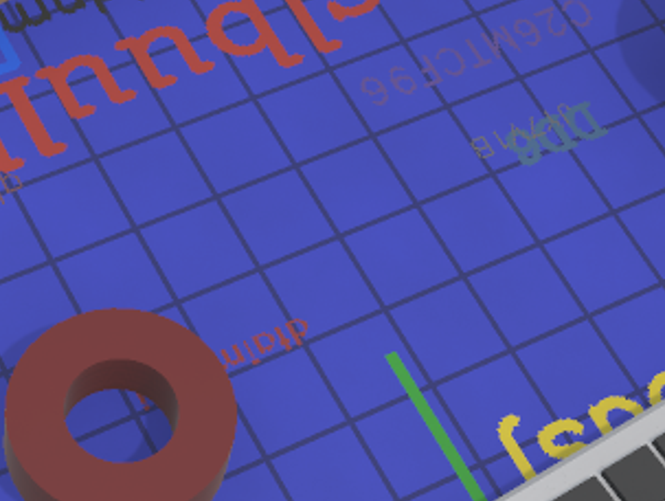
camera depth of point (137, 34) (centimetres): 66.5
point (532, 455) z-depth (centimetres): 61.0
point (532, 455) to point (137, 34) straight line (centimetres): 18.5
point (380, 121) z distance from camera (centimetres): 66.2
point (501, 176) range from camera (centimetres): 65.8
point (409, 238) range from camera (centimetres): 64.2
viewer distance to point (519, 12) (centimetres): 69.3
